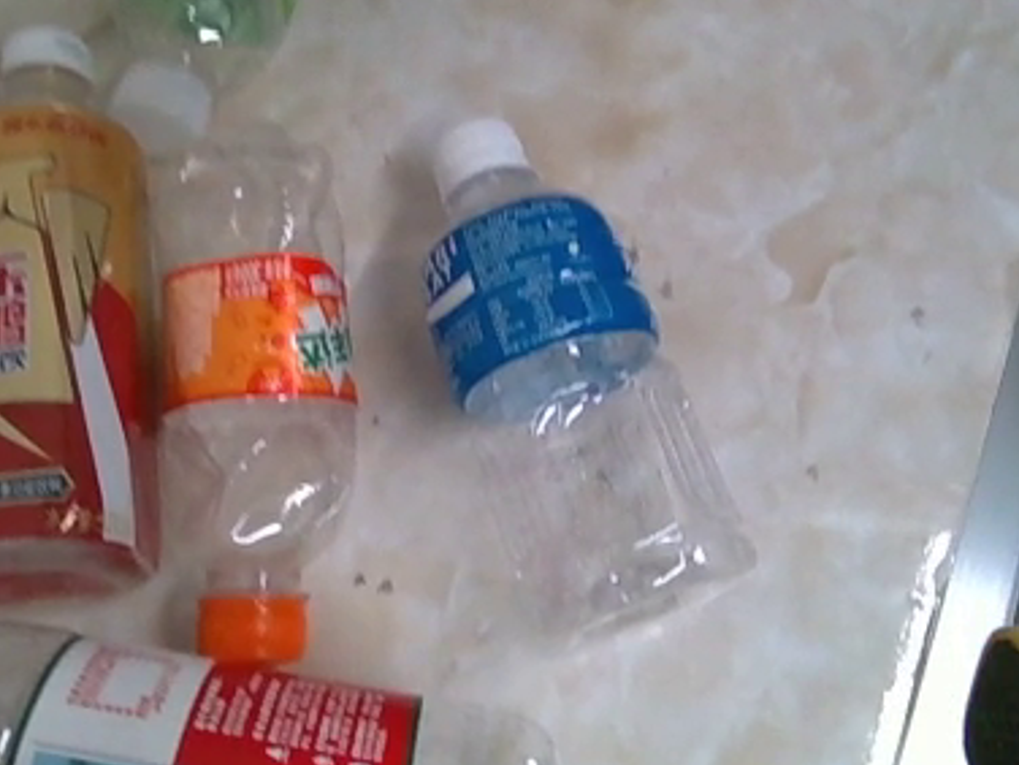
1. From end to end, how long is the blue-labelled bottle at (608, 505)?
16.0 centimeters
2. I'd like to know the width of the blue-labelled bottle at (608, 505).
5.9 centimeters
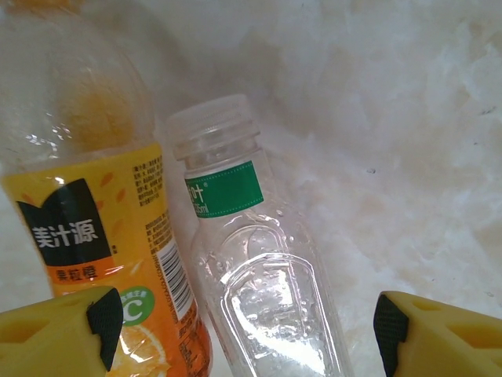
3. From end to end, how long is the green label at (227, 192)?
3.0 centimeters
4. I'd like to know the width of the green label at (227, 192).
1.8 centimeters
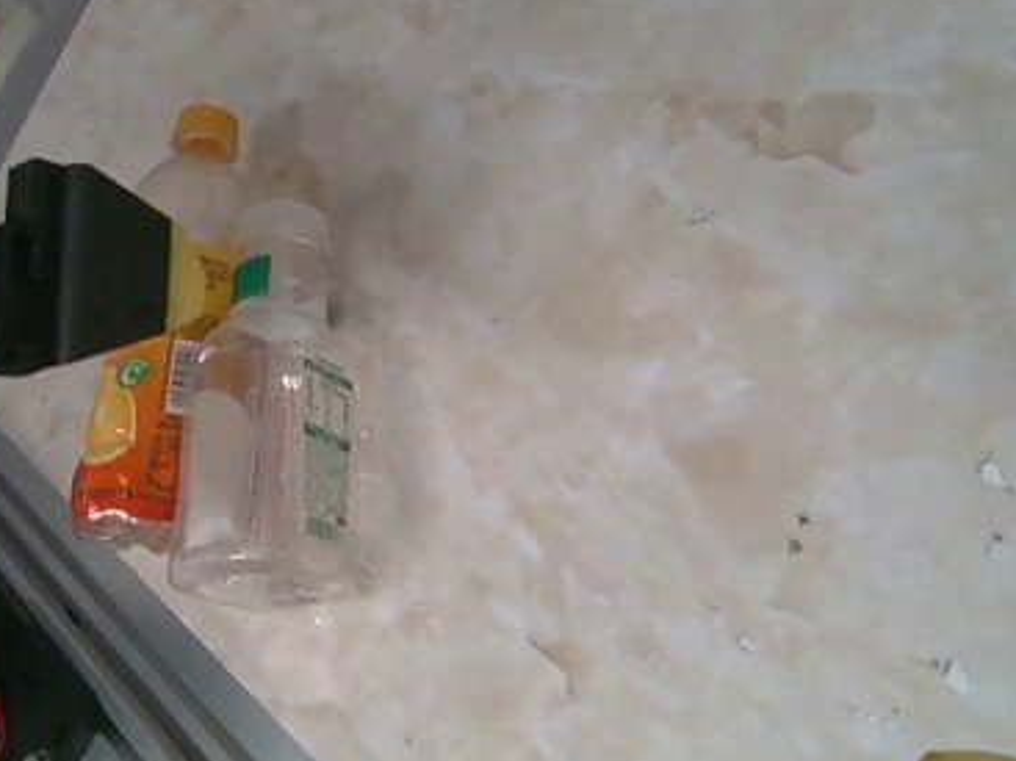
5. From end to end, how long is the white-capped bottle at (278, 493)?
16.0 centimeters
6. I'd like to know the width of the white-capped bottle at (278, 493).
6.7 centimeters
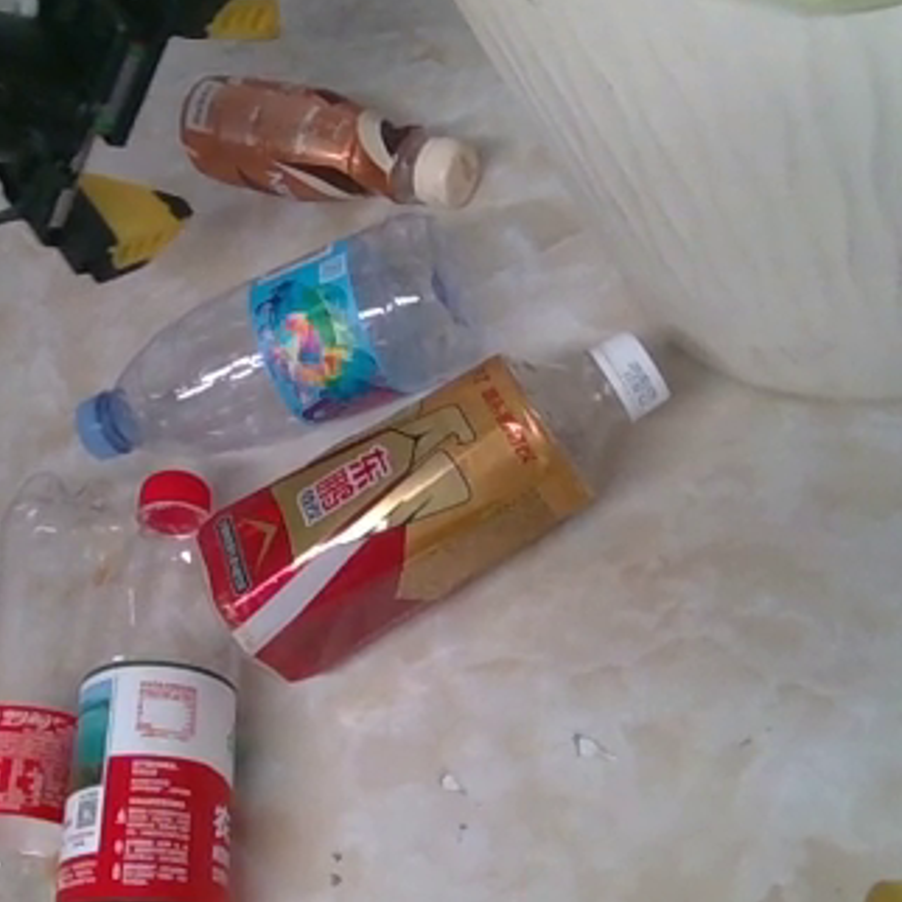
7. I'd like to know the width of the brown bottle at (281, 138).
5.1 centimeters
